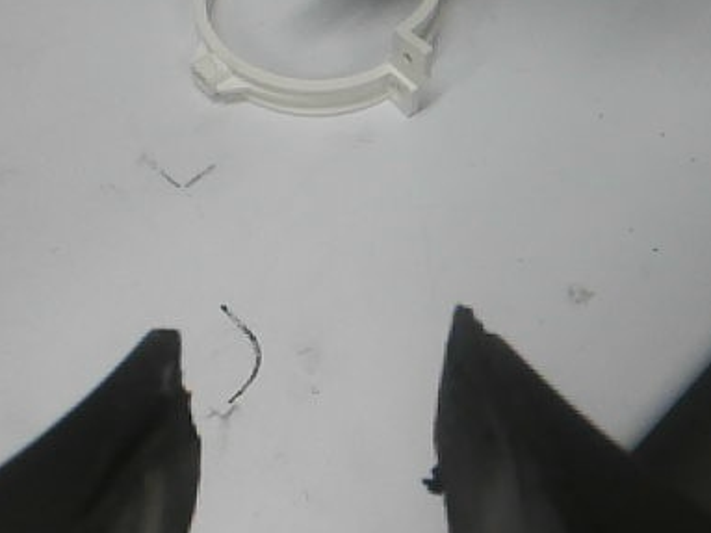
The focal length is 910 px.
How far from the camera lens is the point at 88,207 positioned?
0.399 m

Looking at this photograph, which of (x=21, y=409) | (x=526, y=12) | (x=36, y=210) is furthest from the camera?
(x=526, y=12)

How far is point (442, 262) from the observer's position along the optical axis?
0.390 metres

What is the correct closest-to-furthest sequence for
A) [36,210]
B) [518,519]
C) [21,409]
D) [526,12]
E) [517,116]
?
[518,519], [21,409], [36,210], [517,116], [526,12]

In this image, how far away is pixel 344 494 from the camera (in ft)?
1.134

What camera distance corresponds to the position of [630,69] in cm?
44.0

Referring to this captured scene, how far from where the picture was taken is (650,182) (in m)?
0.410

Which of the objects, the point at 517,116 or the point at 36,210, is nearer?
the point at 36,210

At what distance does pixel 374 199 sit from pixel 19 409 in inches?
6.67

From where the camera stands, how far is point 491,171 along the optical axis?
1.350 ft

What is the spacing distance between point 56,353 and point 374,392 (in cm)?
12.8

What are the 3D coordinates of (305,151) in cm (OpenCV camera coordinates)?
(-2.3, -5.3, 41.5)

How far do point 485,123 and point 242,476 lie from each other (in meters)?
0.193

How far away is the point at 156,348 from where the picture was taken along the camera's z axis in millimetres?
114

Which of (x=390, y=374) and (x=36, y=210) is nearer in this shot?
(x=390, y=374)

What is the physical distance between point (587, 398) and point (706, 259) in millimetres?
84

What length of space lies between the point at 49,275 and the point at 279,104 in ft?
0.421

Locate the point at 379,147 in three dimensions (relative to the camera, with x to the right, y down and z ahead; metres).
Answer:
(0.011, -0.055, 0.416)

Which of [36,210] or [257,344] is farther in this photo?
[36,210]

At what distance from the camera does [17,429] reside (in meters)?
0.354

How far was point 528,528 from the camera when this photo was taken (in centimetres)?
9.1

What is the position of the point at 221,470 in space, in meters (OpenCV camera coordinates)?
(-0.050, 0.076, 0.348)

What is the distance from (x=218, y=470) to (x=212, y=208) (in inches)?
4.50
